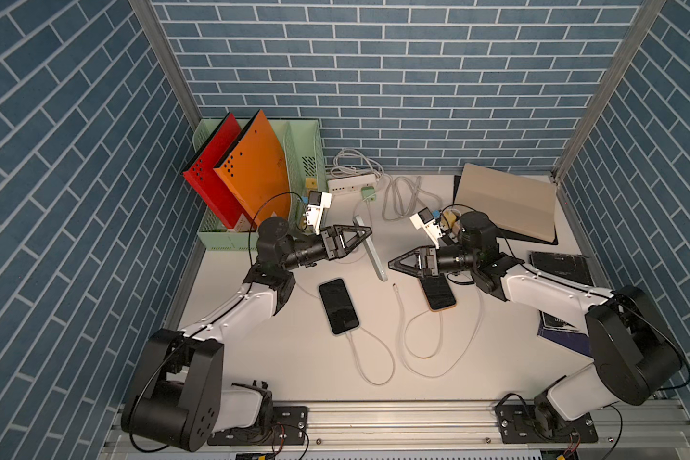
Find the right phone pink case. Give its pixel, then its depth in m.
(437, 288), 0.943 m
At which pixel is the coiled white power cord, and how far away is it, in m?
(400, 197), 1.178 m
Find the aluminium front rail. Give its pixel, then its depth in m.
(619, 423), 0.688 m
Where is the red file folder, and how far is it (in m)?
(201, 171), 0.844 m
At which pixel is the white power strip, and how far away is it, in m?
(354, 185), 1.159 m
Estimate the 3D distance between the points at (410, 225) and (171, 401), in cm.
50.6
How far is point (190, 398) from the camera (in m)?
0.42
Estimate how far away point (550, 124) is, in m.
1.13
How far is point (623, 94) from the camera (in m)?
0.96
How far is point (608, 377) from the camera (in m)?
0.47
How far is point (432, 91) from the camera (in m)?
1.02
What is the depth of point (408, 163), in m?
1.25
